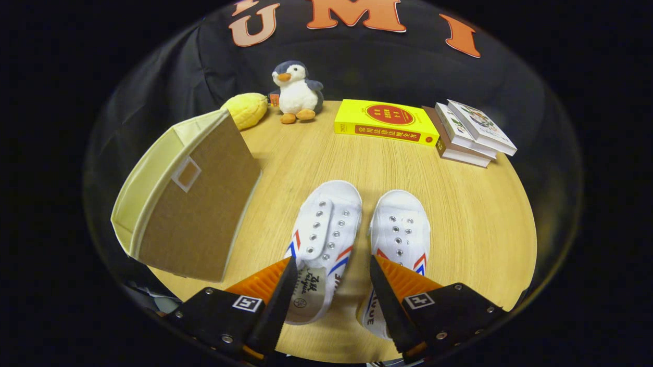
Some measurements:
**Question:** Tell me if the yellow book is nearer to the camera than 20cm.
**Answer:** no

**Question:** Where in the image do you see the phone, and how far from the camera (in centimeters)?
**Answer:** I'd need a view that shows the phone, and this one doesn't.

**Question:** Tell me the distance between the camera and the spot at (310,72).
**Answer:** Looks like 54.1cm.

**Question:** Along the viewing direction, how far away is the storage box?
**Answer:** Somewhere near 16.2cm.

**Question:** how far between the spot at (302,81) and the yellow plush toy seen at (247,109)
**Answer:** Approximately 18.2cm.

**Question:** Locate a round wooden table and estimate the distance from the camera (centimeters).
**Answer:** (477,215), 22.7cm

